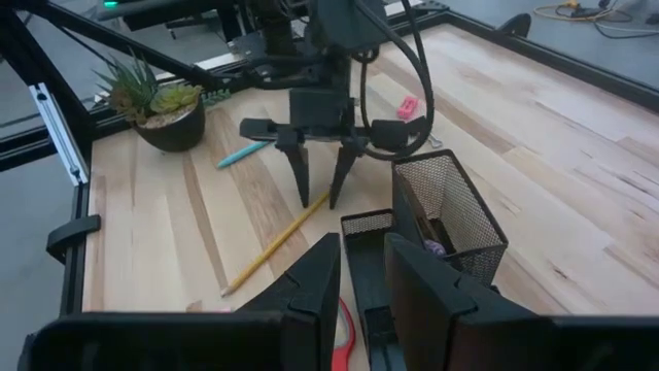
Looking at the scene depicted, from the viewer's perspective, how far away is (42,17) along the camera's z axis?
0.44 metres

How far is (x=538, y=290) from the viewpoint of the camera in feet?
0.97

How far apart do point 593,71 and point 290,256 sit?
519 millimetres

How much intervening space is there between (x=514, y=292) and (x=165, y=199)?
16.12 inches

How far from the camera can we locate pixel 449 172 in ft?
0.97

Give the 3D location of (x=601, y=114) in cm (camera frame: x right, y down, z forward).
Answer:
(36.8, -9.9, 45.1)

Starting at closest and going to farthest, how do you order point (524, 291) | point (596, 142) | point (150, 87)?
point (524, 291), point (596, 142), point (150, 87)

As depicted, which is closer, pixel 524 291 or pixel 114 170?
pixel 524 291

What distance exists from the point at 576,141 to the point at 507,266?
0.730 ft

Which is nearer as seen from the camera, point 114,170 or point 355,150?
point 355,150

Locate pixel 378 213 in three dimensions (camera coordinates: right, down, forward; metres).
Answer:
(0.050, 0.028, 0.355)

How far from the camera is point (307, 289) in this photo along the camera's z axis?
68 mm

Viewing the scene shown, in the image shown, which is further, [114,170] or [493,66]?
[493,66]

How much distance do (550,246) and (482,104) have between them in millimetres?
252

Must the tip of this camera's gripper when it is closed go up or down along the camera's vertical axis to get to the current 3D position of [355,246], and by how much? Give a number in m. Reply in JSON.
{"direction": "down", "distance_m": 0.043}

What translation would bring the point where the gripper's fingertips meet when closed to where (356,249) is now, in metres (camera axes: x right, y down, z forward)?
(0.016, 0.046, 0.237)

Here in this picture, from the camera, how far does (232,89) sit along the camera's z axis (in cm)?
60.1

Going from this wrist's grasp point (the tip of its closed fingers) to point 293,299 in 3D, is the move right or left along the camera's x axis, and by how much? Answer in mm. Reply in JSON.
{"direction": "left", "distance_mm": 18}

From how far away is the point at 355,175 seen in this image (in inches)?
16.66

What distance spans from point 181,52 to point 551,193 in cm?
316.7

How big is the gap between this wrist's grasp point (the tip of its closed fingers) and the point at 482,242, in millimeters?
184

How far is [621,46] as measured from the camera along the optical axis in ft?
7.50

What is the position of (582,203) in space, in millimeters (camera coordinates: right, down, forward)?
(268, 17, 354)

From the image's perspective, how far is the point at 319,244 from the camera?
0.311ft

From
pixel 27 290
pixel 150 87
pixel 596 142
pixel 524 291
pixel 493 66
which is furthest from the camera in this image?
pixel 493 66

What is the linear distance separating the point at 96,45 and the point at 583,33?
3.14 m

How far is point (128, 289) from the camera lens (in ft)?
1.13
